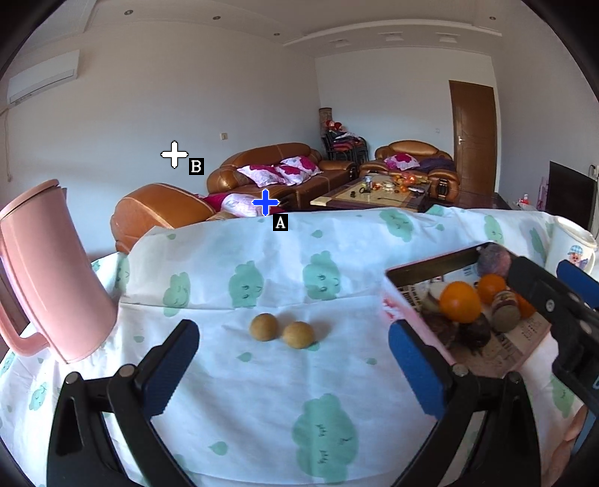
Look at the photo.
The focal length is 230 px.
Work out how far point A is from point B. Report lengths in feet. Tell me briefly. About 4.7 feet.
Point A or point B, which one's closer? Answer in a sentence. Point A is the nearer one.
